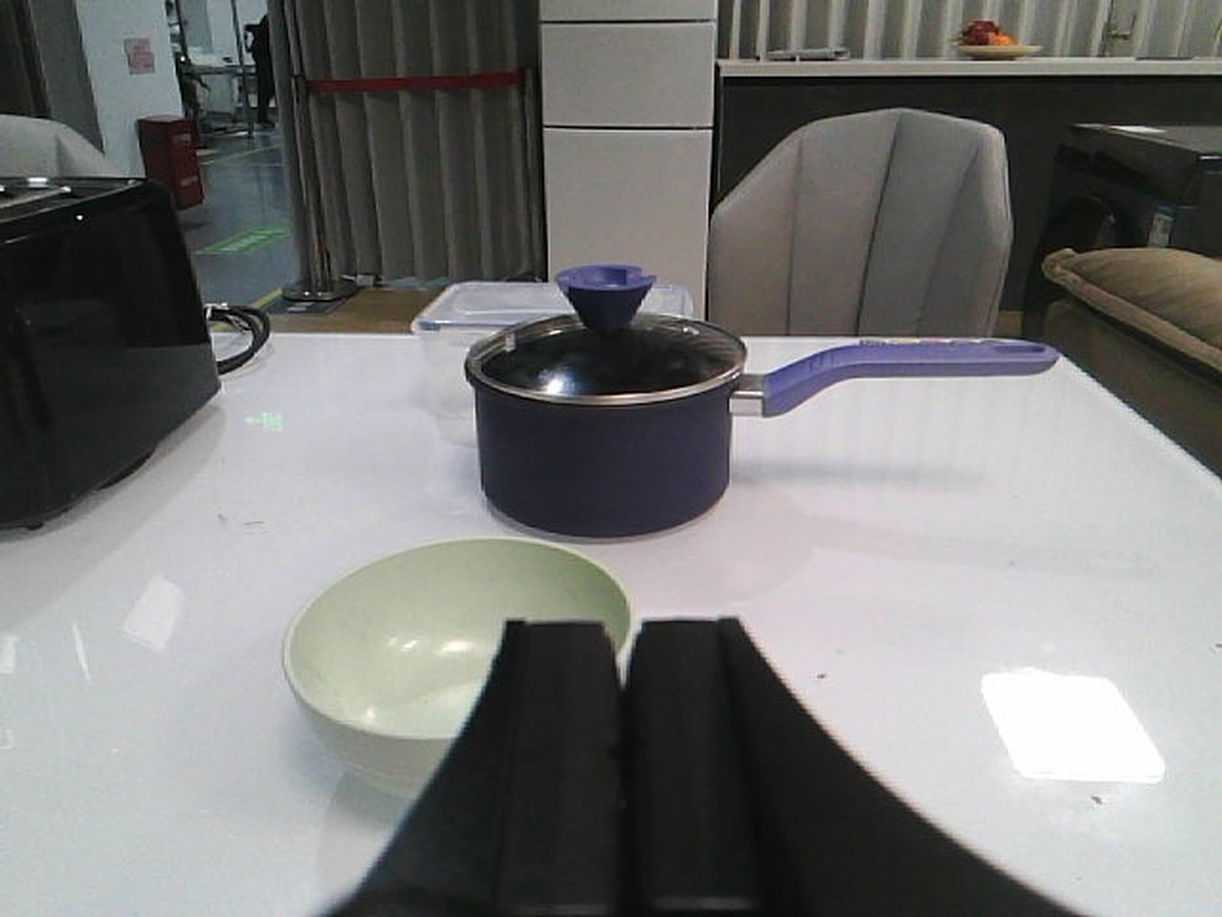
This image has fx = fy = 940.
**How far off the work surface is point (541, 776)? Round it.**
20 cm.

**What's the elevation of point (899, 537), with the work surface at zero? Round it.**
0 cm.

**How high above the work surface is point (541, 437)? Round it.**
6 cm.

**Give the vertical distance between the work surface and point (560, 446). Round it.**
6 cm.

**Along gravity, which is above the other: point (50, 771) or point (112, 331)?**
Point (112, 331).

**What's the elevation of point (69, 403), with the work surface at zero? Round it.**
7 cm.

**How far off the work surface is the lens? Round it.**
27 cm.

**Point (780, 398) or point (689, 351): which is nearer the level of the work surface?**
Point (780, 398).

